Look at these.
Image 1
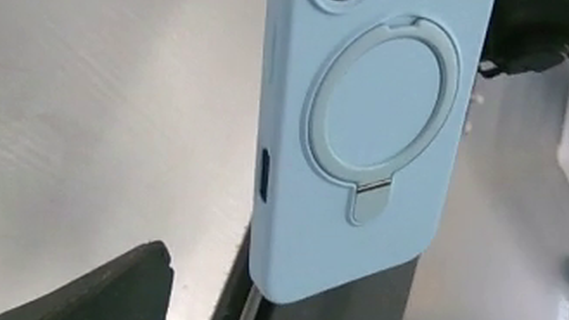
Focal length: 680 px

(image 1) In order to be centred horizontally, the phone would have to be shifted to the left.
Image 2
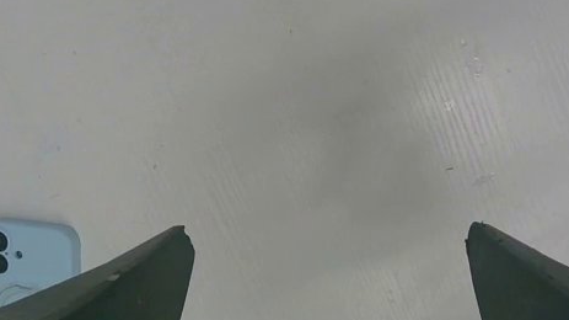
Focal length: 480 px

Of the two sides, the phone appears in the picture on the left.
